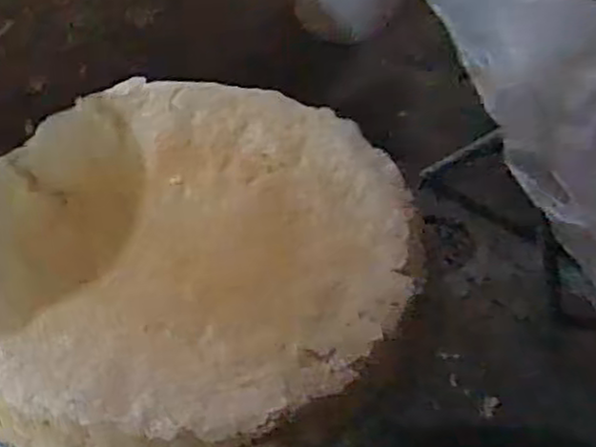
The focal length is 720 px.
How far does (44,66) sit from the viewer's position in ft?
6.317

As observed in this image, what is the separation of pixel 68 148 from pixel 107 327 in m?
0.316

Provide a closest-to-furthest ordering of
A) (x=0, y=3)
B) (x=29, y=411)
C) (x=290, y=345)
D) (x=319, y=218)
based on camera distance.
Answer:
(x=29, y=411) → (x=290, y=345) → (x=319, y=218) → (x=0, y=3)

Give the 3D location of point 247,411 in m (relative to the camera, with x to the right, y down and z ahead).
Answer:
(-0.054, 0.201, 0.758)

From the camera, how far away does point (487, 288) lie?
1.552 m

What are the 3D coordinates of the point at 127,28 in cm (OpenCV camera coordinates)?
(-47.7, -54.2, 200.1)

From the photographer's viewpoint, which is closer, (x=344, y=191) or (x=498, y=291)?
(x=344, y=191)

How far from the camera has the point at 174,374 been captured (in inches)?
31.07

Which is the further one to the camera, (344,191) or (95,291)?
(344,191)

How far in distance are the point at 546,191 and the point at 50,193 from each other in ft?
2.187

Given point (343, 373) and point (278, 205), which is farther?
point (278, 205)

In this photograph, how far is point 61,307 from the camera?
839mm

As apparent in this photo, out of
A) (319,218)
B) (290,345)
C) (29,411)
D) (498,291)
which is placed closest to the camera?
(29,411)

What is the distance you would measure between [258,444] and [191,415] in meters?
0.078

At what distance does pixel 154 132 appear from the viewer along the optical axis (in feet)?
3.524

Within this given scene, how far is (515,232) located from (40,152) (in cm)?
88.3

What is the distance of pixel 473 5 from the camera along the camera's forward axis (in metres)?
1.015

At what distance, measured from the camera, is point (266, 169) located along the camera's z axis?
1.021m

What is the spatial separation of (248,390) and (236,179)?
345 mm

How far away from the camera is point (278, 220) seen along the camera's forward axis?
0.955 metres

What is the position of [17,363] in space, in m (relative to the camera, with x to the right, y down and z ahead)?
(-0.316, 0.158, 0.769)

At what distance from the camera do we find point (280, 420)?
0.757m

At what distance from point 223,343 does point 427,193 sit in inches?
38.18
